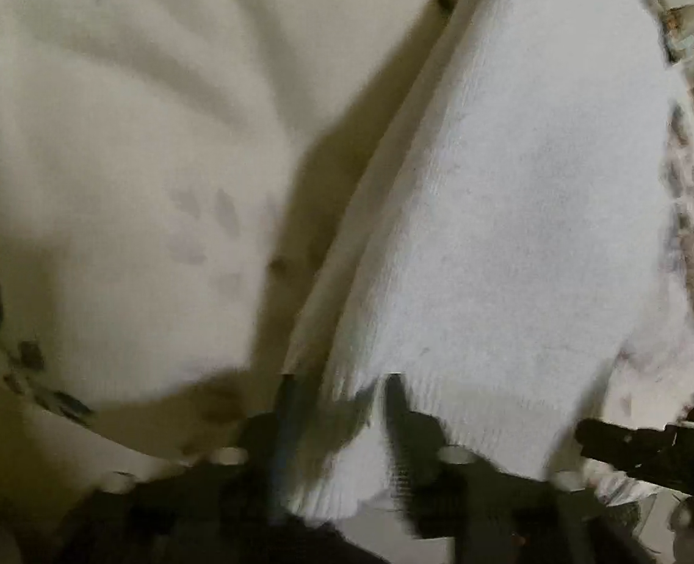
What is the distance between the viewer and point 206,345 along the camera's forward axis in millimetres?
127

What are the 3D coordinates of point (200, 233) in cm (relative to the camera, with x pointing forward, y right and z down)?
(11.9, -5.0, -1.7)

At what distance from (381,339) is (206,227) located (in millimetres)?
70

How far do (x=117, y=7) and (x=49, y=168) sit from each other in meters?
0.063

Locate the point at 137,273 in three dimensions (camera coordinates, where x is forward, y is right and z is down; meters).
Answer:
(0.112, -0.071, -0.003)

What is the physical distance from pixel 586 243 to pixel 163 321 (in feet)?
0.726

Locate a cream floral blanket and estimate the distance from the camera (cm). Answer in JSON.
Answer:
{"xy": [103, 129], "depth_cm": 9.8}

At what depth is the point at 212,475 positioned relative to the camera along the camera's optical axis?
71 millimetres

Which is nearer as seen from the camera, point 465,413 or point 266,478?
point 266,478

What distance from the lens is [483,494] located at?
0.218 ft

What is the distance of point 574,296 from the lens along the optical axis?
19.4cm

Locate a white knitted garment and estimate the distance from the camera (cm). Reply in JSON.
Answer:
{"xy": [506, 215], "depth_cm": 15.8}

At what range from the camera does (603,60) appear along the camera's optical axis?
161 mm

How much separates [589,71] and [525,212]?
0.109 metres

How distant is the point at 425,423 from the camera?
0.095 meters

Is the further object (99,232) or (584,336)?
(584,336)

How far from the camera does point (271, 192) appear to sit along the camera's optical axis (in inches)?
5.11

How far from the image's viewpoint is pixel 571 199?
0.175 m

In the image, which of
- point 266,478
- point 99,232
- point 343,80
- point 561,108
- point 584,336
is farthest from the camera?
point 584,336
